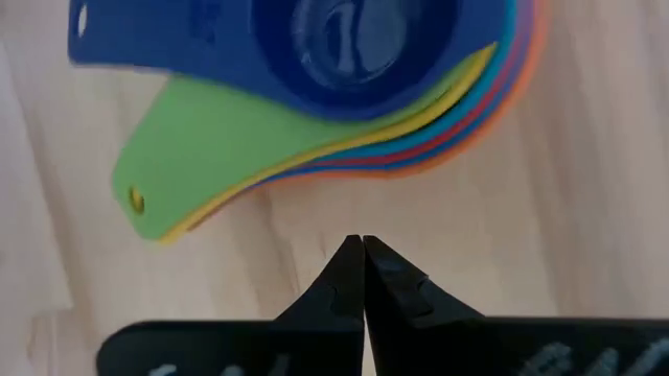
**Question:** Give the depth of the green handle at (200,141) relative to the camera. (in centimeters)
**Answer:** Approximately 9.7 cm

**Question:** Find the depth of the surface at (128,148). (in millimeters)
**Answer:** Approximately 109 mm

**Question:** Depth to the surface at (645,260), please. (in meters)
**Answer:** Approximately 0.132 m

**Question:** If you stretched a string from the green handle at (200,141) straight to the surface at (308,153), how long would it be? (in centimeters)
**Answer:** Approximately 3.3 cm

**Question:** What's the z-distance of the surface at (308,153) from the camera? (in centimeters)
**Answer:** Approximately 8.8 cm

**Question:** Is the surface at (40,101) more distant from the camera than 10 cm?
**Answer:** Yep

